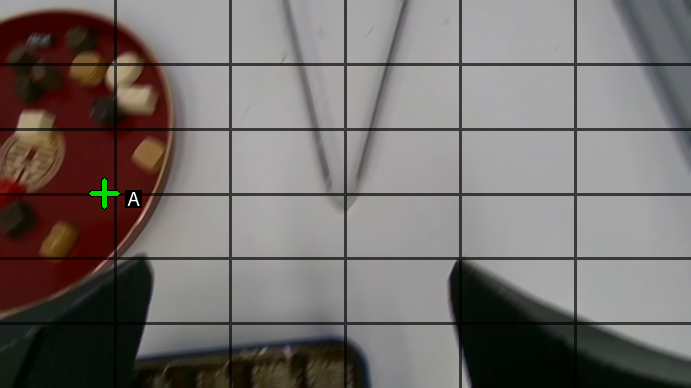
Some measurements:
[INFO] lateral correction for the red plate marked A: left
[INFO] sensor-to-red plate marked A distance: 0.435 metres
